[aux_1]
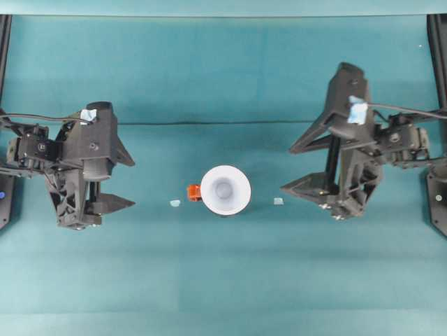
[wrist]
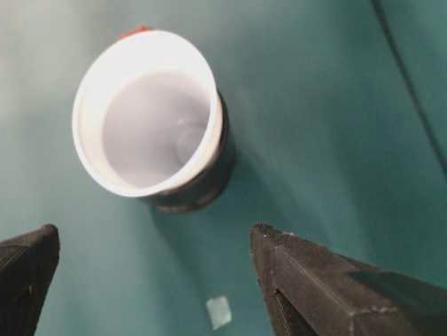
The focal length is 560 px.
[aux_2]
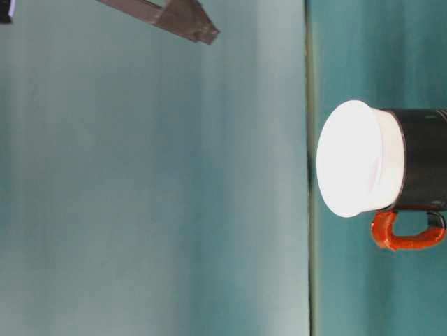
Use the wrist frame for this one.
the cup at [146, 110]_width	7.6 cm
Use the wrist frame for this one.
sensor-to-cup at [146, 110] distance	32.3 cm
